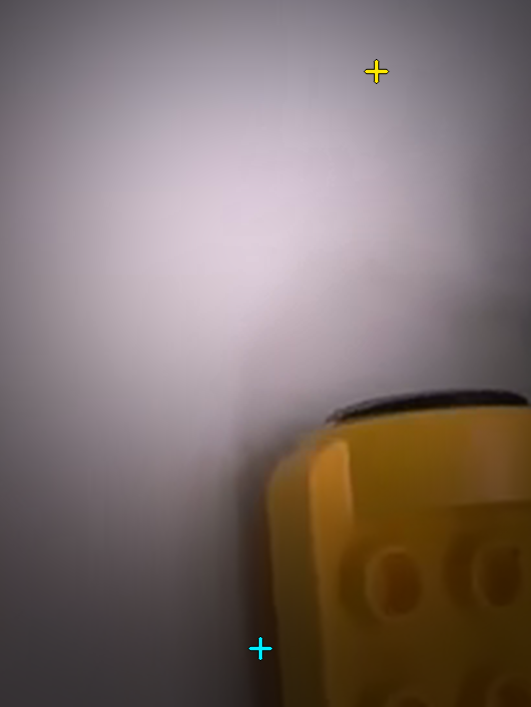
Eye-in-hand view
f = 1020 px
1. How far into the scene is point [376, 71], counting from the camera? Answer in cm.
~16.3 centimetres
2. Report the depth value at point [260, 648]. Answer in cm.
~12.7 centimetres
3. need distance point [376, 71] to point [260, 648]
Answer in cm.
~9.1 centimetres
